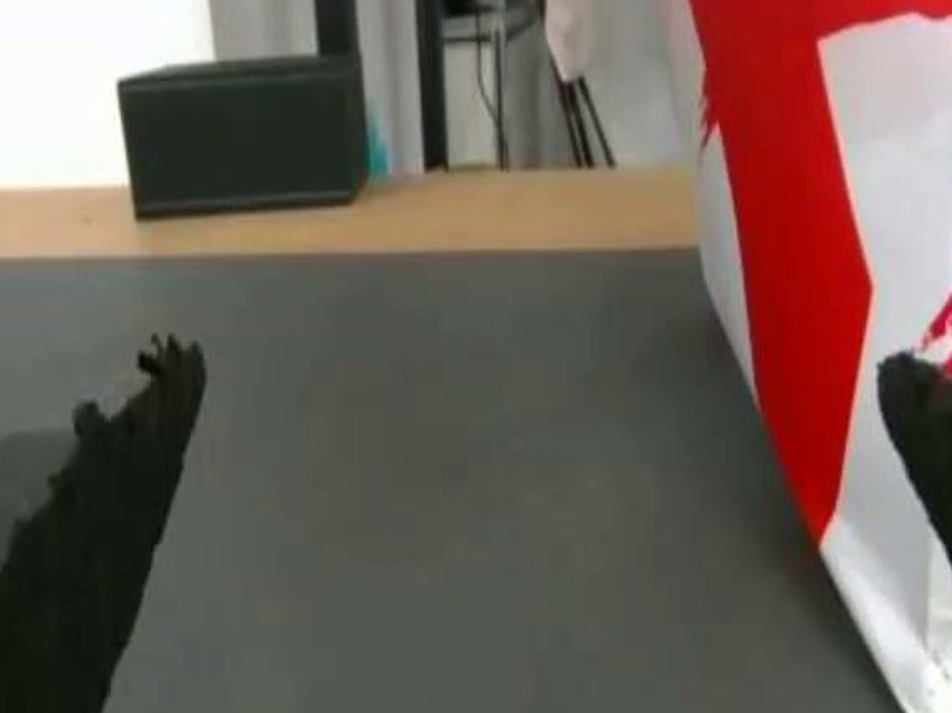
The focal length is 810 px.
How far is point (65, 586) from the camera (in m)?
0.088
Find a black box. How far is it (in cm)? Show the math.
Location: (262, 129)
Edges: (127, 144), (364, 125)
Apparent size = sqrt((364 - 127)^2 + (144 - 125)^2) = 238 px
True size: about 21.3 cm
Distance from the camera = focal length * true size / apparent size = 810 * 21.3 / 238 = 72.5 cm
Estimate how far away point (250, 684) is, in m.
0.249
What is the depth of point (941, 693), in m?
0.215
